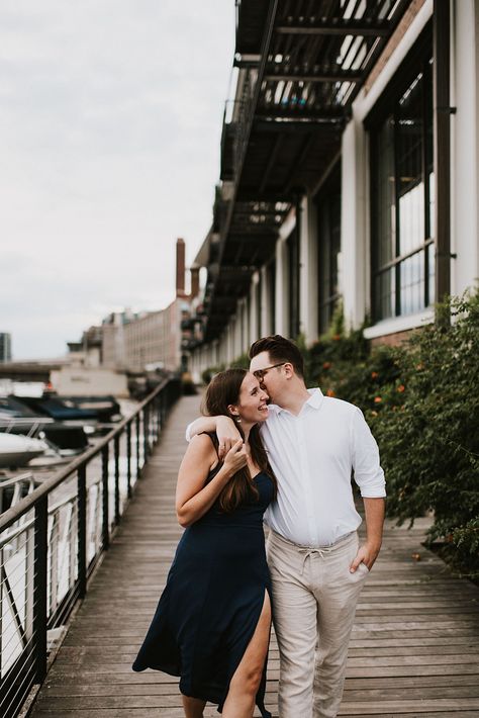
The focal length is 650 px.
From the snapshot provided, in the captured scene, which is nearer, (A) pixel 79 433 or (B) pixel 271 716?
(B) pixel 271 716

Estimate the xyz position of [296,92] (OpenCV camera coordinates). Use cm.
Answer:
(93, -434, 1064)

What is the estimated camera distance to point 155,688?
3623 millimetres

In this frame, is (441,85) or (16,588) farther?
(441,85)

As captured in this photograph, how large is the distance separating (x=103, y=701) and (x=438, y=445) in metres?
2.72

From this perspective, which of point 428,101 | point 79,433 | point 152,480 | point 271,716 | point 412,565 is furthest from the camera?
point 79,433

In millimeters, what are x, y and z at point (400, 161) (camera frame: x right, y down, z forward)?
(2295, -2813, 9305)

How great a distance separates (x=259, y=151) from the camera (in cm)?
1196

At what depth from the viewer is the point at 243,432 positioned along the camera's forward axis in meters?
2.64

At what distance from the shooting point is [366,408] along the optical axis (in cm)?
743

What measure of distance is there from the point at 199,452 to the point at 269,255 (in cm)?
1911

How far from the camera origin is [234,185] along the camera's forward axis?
13891 mm

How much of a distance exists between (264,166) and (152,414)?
5530mm

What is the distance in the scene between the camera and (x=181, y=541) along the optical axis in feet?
8.70

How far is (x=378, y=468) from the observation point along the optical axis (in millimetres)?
2764

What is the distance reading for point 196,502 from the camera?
247 cm

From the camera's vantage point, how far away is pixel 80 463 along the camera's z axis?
488cm

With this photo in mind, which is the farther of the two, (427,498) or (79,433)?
(79,433)

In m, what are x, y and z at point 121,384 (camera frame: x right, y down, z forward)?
(-13.36, 2.92, 74.19)

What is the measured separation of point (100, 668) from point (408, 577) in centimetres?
275

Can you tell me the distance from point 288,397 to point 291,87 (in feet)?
28.2

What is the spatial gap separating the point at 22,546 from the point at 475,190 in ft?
17.3

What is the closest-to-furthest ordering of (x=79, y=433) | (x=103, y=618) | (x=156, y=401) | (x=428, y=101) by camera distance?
(x=103, y=618)
(x=428, y=101)
(x=156, y=401)
(x=79, y=433)
